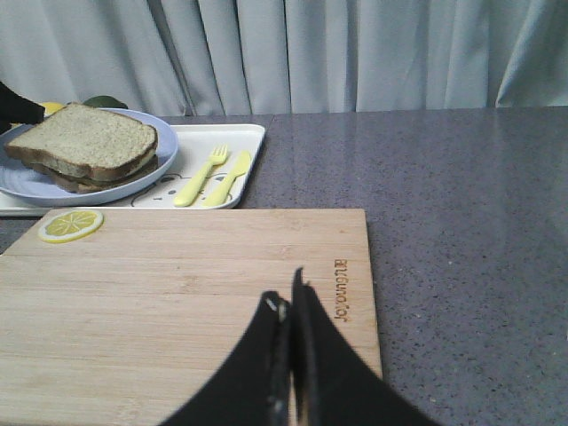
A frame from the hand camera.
- Tapping the tray seen at <198, 139> on its right edge sends it which way, away from the centre or toward the centre of the image? Format: JSON
- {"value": "away from the centre"}
- If the robot turns its camera a little to the left, does the sandwich seen at <93, 150> move toward the middle of the view? Format: JSON
- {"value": "yes"}
- Suppose you trimmed away the right half of the picture. Would most of the sandwich seen at <93, 150> remain? Format: JSON
- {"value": "yes"}
